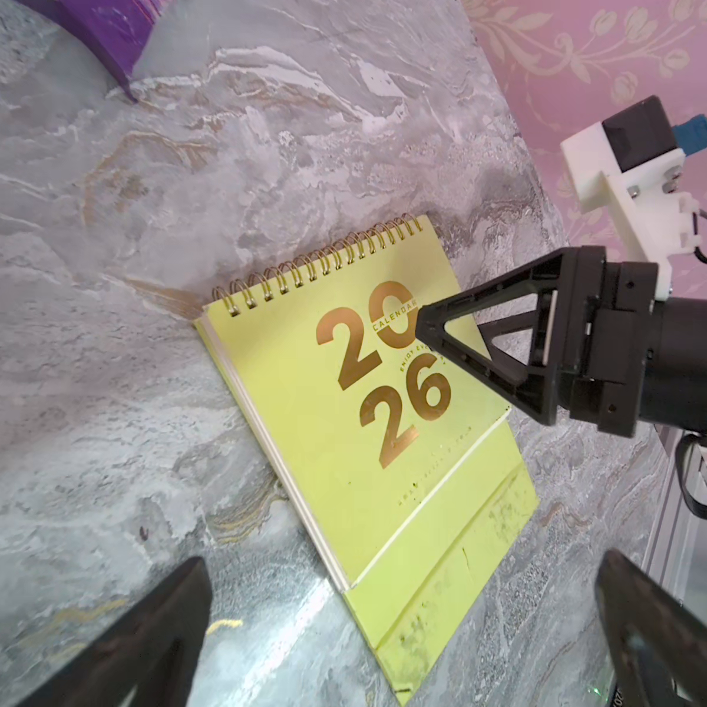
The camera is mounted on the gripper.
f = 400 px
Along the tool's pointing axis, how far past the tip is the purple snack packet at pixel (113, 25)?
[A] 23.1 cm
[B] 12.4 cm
B
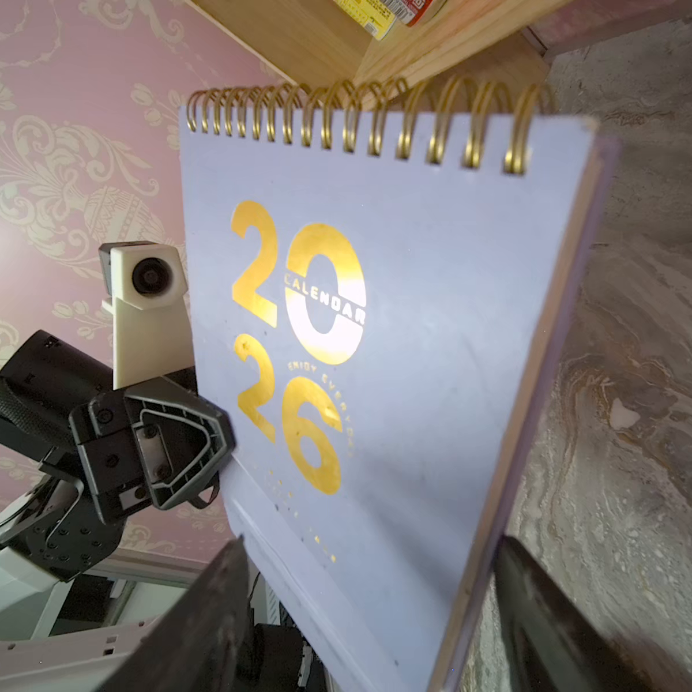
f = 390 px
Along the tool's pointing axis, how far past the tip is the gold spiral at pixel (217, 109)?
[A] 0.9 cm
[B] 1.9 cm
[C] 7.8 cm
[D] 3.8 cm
C
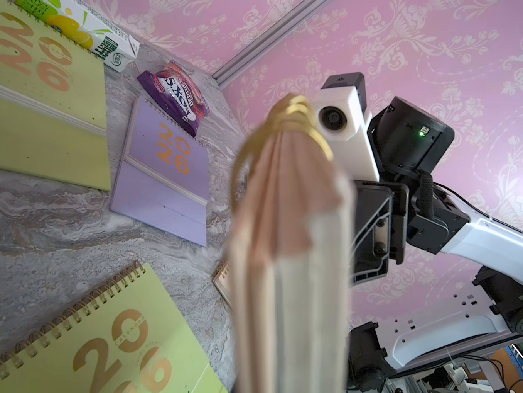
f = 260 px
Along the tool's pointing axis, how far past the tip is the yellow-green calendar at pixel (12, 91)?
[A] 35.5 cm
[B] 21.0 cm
B
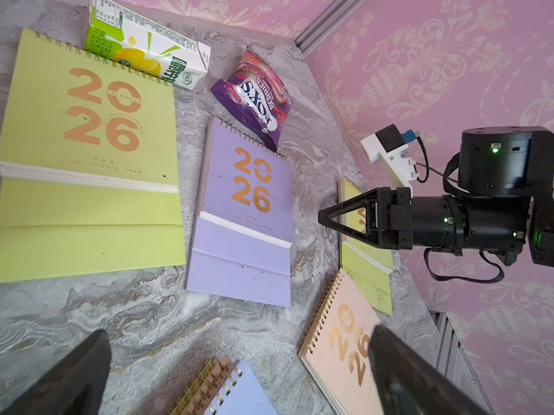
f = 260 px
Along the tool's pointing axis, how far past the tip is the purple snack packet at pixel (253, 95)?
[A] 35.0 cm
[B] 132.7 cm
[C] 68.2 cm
A
